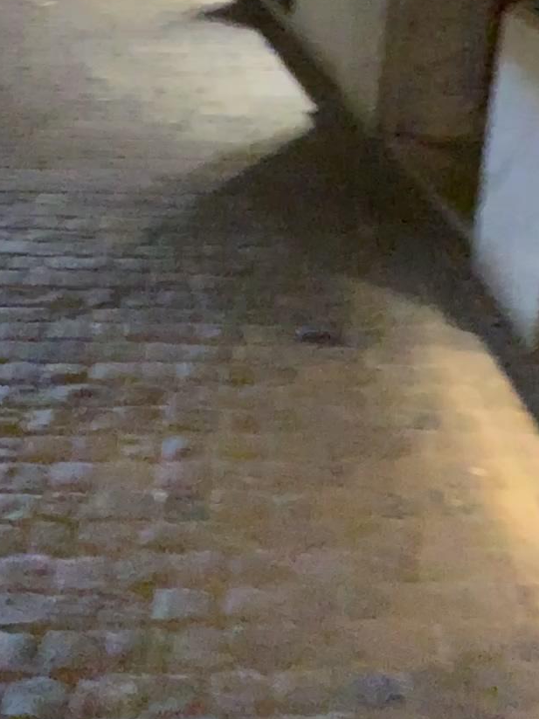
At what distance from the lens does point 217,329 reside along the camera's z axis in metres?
3.29

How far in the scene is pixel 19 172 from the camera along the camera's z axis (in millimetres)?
4210

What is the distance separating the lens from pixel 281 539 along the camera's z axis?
251cm

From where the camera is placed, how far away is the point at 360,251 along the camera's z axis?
149 inches

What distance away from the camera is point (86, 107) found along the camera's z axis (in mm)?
4842

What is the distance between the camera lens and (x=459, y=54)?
453cm

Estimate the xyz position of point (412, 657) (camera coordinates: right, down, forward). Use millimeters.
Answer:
(224, 460, 2224)

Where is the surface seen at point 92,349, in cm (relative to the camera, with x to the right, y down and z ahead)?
(-40, -2, 316)

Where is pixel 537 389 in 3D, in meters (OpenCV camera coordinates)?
(0.60, 0.06, 3.14)

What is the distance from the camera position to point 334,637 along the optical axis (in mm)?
2260

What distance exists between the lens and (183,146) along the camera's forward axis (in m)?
4.51

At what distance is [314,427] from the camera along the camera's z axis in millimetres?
2893
